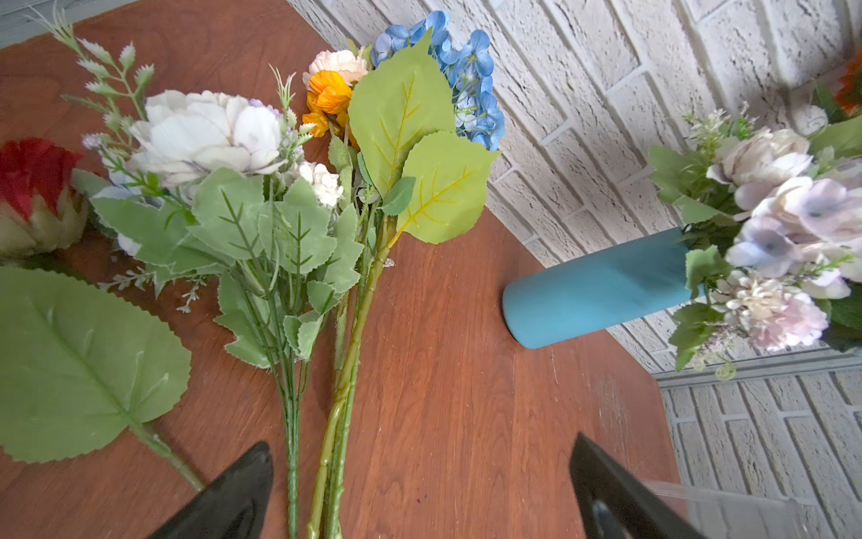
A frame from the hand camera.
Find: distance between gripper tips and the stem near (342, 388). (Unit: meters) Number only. 0.141
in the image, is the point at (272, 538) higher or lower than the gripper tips lower
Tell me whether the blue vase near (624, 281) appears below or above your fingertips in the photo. above
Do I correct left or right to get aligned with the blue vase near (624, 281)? right
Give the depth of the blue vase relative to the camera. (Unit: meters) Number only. 0.329
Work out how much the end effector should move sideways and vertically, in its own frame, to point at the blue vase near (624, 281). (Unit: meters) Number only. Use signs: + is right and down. (0.222, 0.061)
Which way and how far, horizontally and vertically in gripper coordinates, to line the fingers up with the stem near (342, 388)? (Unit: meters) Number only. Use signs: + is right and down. (-0.057, 0.076)
